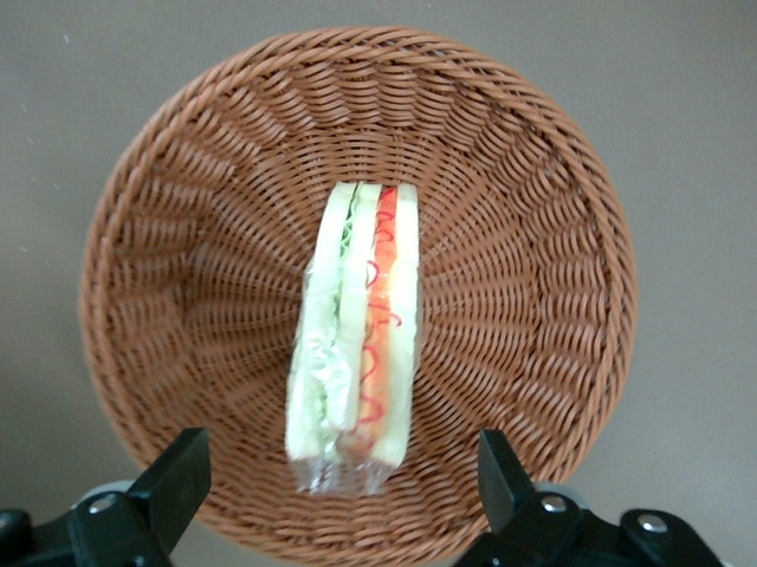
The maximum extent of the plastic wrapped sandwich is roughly 15.4 cm.
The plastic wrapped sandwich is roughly 5.4 cm across.
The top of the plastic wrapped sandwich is 12.8 cm above the table.
